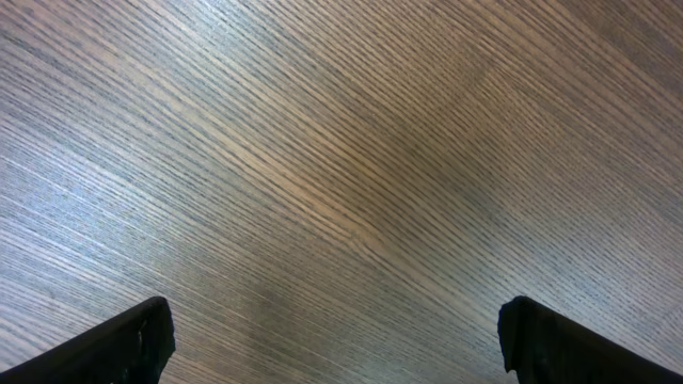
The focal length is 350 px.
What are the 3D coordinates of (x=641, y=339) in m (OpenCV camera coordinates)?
(0.162, 0.079, 0.186)

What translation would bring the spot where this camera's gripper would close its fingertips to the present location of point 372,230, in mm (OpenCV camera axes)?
(15, -16, 66)

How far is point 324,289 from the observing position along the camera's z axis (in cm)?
16.7

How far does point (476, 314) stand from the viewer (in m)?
0.17

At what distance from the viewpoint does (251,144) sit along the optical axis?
14.8cm

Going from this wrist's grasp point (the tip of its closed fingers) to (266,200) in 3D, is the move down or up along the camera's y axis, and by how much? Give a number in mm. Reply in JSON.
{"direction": "up", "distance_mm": 31}

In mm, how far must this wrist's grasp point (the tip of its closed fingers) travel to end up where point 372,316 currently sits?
83

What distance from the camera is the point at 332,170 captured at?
0.15 meters

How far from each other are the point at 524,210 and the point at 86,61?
19.8 centimetres

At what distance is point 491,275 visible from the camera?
0.559ft

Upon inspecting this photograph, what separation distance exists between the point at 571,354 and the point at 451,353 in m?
0.12

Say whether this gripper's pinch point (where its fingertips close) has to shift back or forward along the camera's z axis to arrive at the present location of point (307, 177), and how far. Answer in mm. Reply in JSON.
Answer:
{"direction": "forward", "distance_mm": 57}

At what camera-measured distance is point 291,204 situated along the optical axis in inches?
6.12

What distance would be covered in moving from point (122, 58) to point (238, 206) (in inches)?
2.94

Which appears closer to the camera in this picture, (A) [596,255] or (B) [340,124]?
(B) [340,124]

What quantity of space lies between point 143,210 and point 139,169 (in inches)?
0.74

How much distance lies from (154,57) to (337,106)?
0.248 ft

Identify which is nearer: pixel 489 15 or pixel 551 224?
pixel 489 15

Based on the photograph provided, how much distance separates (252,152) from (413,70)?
0.249 ft

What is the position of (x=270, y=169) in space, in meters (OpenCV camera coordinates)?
(-0.032, -0.010, 0.151)

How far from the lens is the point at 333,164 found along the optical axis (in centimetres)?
15.2

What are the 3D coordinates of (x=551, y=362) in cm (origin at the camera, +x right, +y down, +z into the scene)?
(4.7, 3.8, 7.7)

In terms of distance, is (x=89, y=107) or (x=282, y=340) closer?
(x=89, y=107)

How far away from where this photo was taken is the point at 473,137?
6.00 inches

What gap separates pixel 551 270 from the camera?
0.17 m
